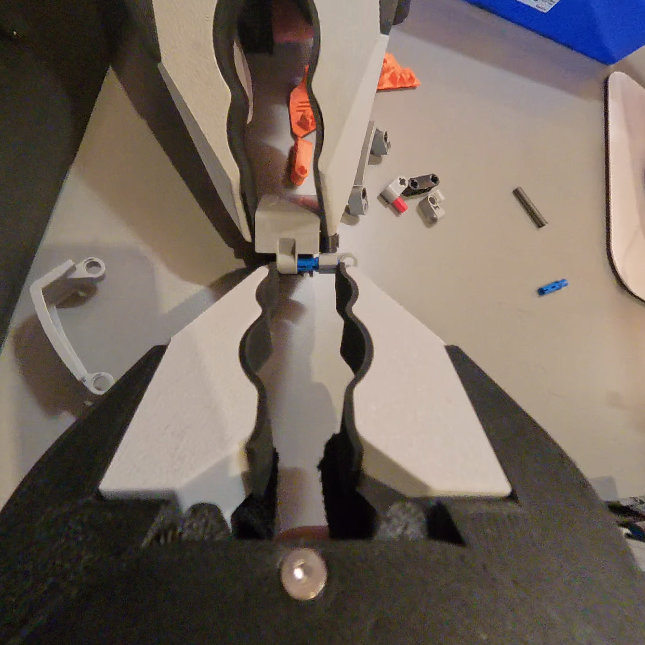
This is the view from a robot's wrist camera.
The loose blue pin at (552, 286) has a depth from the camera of 9.9 inches.
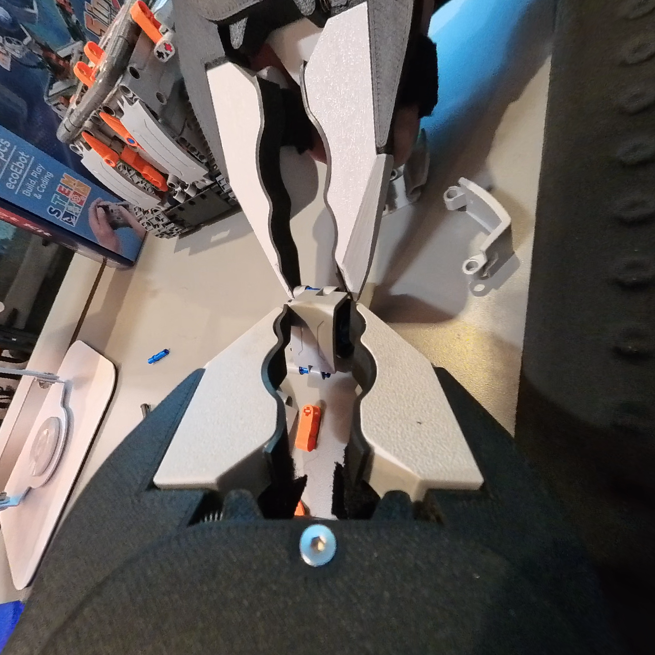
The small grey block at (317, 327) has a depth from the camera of 5.4 inches.
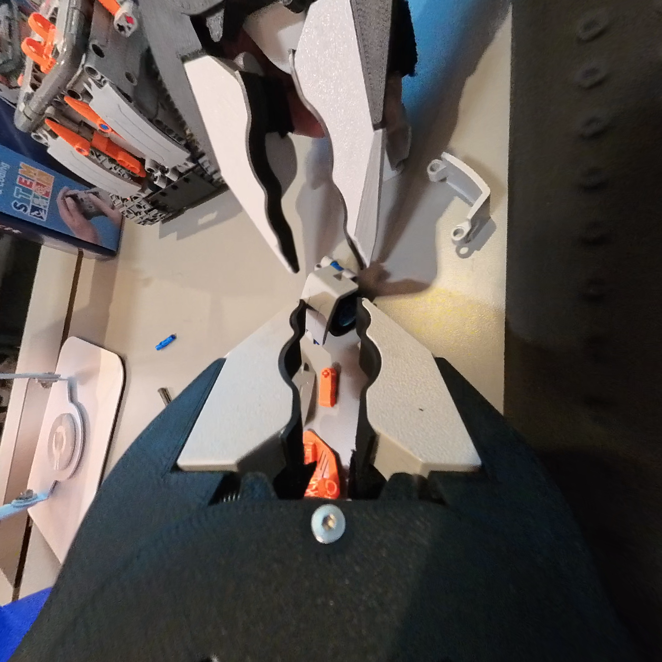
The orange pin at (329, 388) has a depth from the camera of 6.5 inches.
